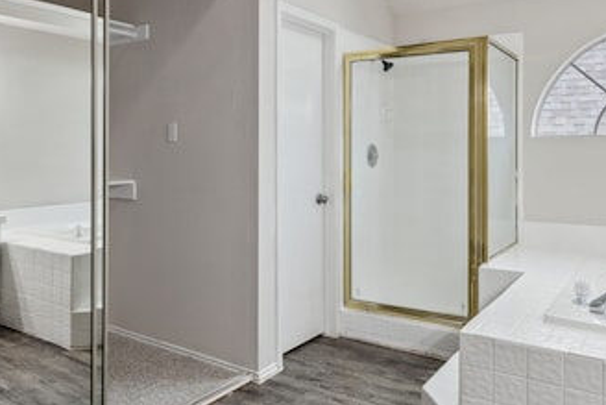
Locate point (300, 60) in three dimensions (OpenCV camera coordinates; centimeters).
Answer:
(-2, -86, 334)

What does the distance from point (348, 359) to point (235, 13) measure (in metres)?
2.00

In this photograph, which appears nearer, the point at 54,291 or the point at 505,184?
the point at 54,291

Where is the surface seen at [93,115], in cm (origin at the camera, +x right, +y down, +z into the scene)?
(-81, -34, 212)

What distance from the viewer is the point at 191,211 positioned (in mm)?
3095

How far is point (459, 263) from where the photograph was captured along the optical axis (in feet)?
11.4

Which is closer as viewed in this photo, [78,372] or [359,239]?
[78,372]

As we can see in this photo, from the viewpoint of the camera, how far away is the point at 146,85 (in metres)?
3.19

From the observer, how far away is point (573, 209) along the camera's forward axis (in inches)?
147

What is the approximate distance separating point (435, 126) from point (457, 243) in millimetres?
719

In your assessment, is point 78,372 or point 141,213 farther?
point 141,213

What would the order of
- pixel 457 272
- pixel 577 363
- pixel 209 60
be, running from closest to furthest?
pixel 577 363, pixel 209 60, pixel 457 272

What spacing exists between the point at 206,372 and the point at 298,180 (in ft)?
3.89

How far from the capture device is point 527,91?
3778 mm

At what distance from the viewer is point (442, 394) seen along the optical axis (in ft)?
7.85

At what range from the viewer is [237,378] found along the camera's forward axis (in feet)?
9.61

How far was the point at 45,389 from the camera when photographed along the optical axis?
6.92 feet

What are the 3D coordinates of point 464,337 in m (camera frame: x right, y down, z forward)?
(0.57, 0.47, 2.10)

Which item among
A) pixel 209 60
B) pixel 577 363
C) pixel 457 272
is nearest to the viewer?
pixel 577 363

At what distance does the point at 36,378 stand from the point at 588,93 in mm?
3469

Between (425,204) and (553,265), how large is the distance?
0.79 m

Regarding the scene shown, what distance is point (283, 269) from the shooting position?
3280 mm

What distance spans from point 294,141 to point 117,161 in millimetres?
1091
